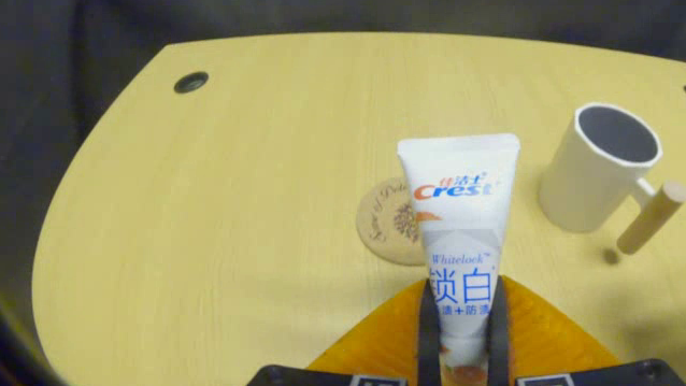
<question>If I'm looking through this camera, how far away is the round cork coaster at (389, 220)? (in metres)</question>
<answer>~0.32 metres</answer>
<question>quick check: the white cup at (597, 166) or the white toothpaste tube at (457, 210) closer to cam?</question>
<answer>the white toothpaste tube</answer>
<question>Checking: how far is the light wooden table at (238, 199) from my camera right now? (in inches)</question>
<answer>~14 inches</answer>
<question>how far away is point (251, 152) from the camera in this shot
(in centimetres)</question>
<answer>~41 centimetres</answer>
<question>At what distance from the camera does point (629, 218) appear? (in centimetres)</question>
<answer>~28 centimetres</answer>
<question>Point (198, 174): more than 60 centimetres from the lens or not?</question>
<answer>no</answer>
